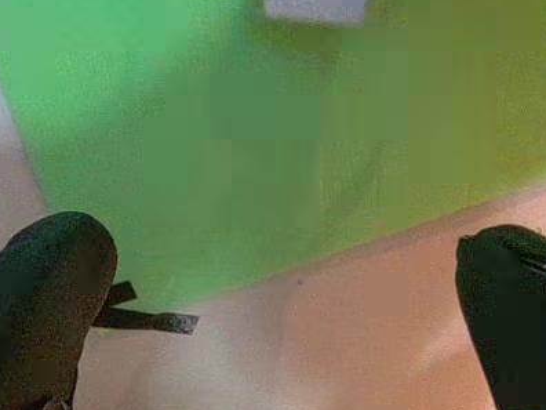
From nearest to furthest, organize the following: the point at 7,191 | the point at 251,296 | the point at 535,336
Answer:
the point at 535,336 < the point at 7,191 < the point at 251,296

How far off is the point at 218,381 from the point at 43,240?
0.413 m

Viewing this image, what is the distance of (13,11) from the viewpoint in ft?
0.861

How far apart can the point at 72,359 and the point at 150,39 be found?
0.243 m

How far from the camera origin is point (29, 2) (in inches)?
10.35

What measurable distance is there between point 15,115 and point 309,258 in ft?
0.764

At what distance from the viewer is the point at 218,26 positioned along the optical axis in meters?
0.302

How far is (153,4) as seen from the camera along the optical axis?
0.930ft

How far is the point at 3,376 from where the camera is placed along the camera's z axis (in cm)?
6.1

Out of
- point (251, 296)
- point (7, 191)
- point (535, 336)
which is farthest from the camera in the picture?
point (251, 296)

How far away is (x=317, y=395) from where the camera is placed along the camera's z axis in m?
0.535

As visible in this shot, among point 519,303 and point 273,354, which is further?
point 273,354

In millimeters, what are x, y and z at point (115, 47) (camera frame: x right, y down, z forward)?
(-83, -82, 289)

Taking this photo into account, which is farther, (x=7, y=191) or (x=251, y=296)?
(x=251, y=296)

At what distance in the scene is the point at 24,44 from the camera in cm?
27.2

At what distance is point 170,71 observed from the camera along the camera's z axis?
0.307 metres

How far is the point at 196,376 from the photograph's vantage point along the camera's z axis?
454mm

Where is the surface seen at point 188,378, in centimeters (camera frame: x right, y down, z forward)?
(-6.9, 14.1, 45.2)

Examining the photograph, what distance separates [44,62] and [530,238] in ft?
0.858

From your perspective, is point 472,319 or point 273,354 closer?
point 472,319

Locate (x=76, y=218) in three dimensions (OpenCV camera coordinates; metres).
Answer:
(-0.033, 0.002, 0.092)
